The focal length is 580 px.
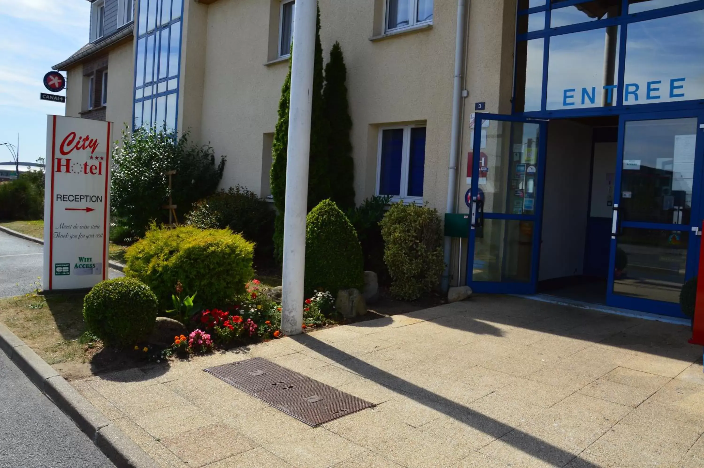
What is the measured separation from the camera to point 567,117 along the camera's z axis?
8.14m

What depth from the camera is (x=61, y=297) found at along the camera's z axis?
26.2ft

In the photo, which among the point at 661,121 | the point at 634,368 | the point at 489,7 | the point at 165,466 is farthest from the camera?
the point at 489,7

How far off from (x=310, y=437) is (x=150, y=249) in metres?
4.03

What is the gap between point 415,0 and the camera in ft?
32.1

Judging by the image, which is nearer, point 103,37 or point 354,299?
point 354,299

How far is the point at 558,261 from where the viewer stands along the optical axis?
986 centimetres

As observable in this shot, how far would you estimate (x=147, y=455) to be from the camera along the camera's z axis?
366cm

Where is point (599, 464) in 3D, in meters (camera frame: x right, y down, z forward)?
(1.50, 1.40, 3.52)

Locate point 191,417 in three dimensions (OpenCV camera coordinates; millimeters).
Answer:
(-1177, 1347, 4242)

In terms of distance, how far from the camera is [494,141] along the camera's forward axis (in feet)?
27.7

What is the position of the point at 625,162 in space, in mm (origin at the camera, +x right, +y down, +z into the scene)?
(3543, -933, 7512)

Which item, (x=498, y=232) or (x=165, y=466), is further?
(x=498, y=232)

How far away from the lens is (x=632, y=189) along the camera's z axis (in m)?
7.44

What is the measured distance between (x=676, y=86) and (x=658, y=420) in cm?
462

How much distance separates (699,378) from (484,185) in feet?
13.4

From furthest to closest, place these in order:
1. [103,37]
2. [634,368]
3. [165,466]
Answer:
[103,37], [634,368], [165,466]

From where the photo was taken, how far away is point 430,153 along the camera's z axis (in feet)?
29.9

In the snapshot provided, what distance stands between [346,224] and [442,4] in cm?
394

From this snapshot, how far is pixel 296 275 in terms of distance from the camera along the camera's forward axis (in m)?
6.40

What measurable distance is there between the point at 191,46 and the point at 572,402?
13.0m

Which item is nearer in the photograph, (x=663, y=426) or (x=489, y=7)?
(x=663, y=426)

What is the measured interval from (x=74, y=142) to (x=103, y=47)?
44.1ft
